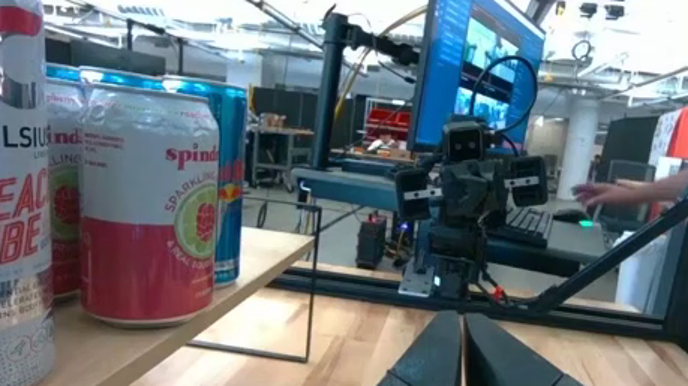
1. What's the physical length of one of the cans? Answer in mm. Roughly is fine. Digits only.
116
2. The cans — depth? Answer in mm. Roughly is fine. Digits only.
233
